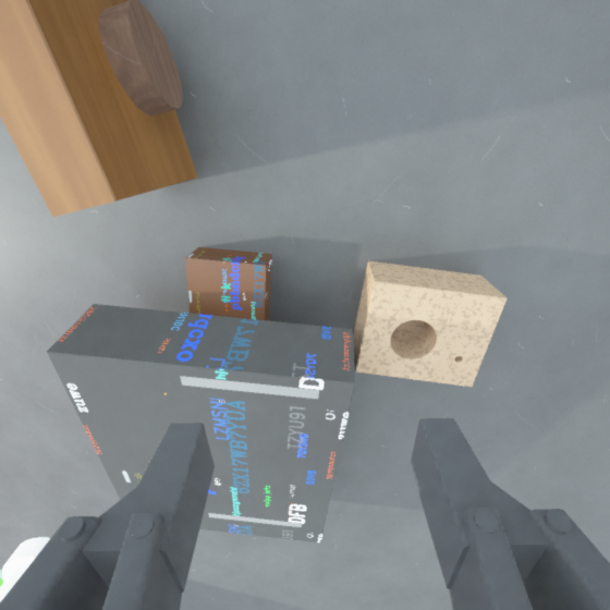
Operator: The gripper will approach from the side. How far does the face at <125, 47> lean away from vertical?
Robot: 87 degrees.
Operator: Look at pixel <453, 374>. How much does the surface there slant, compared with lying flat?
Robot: 0 degrees.
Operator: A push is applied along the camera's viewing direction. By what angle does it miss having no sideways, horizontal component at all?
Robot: 25 degrees.
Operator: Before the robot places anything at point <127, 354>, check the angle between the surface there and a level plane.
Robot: 78 degrees.
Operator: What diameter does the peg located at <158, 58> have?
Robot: 4 centimetres.
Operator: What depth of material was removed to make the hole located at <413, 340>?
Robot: 2 centimetres.
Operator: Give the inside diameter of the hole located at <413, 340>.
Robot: 2 centimetres.
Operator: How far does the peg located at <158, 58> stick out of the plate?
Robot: 1 centimetre.
